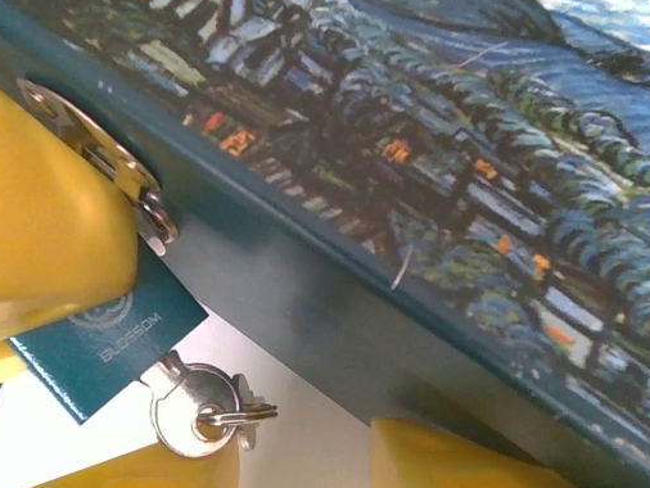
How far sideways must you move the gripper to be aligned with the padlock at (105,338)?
2.8 cm left

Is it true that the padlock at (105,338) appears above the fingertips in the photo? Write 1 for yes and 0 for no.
1

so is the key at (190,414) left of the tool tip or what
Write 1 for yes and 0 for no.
1

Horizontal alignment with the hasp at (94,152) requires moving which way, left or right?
left

